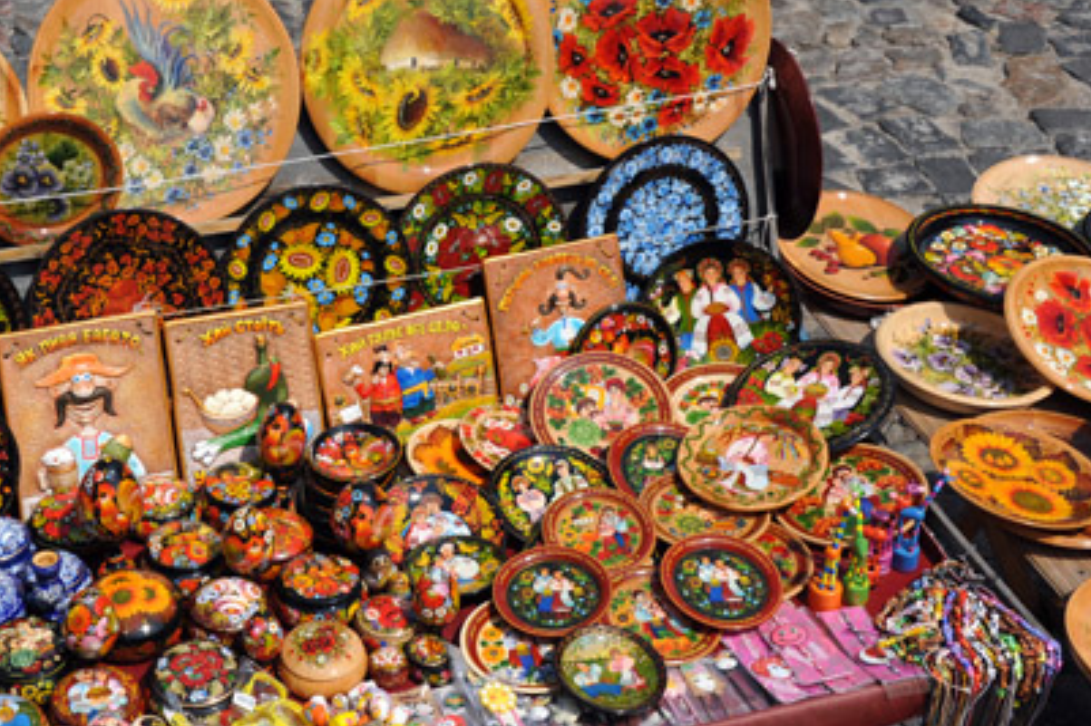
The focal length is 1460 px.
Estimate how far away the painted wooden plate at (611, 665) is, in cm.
334.4
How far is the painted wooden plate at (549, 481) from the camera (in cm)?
389.3
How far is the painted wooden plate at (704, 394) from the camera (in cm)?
432.4
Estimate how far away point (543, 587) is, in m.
3.555
